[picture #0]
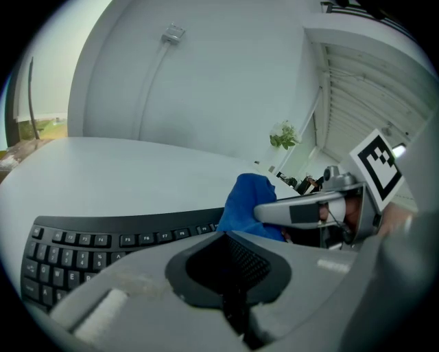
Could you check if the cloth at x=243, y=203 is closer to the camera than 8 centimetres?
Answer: no
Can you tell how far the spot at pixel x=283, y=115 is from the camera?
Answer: ~92.2 centimetres
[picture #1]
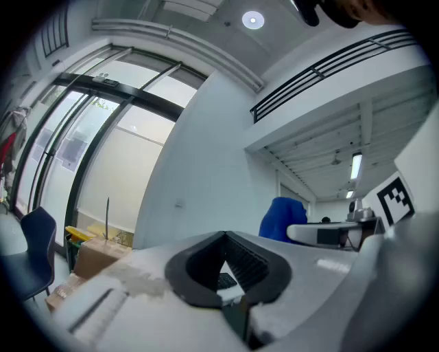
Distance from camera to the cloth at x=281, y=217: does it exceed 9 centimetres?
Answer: yes
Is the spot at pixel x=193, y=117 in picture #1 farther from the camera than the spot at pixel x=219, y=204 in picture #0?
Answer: yes
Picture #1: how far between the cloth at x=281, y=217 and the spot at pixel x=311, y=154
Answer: ~249.0 centimetres
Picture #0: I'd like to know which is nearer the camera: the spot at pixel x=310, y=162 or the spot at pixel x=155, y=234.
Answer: the spot at pixel x=155, y=234
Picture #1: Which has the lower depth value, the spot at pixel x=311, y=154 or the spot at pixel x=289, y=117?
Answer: the spot at pixel x=289, y=117
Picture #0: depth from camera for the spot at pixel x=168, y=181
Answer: ~20.9 centimetres
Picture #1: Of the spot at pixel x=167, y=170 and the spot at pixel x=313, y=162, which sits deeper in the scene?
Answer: the spot at pixel x=313, y=162
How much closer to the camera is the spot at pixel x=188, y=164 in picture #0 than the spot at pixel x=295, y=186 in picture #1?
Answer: 246.8 centimetres
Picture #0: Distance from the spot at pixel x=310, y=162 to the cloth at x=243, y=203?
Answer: ~472.5 centimetres
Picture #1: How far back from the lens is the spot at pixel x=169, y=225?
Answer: ~92.3 centimetres
